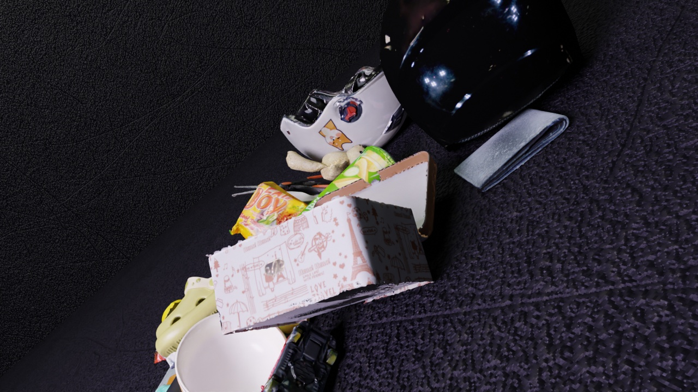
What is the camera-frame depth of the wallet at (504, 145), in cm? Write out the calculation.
Opposite edges: (469, 183), (557, 113)
Physical size across the line of sight ≈ 12.9 cm
Apparent size = √((557 − 469)² + (183 − 113)²) = 112 px
Focal length ≈ 500 px
Depth = focal length × physical size ÷ apparent size = 500 × 12.9 ÷ 112 = 57.6 cm
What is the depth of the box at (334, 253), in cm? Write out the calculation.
Opposite edges: (216, 310), (432, 210)
Physical size across the line of sight ≈ 25.1 cm
Apparent size = √((432 − 216)² + (310 − 210)²) = 238 px
Depth = focal length × physical size ÷ apparent size = 500 × 25.1 ÷ 238 = 52.7 cm
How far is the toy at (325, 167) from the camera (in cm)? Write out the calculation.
Opposite edges: (286, 157), (363, 150)
Physical size across the line of sight ≈ 13.8 cm
Apparent size = √((363 − 286)² + (157 − 150)²) = 77 px
Depth = focal length × physical size ÷ apparent size = 500 × 13.8 ÷ 77 = 89.6 cm
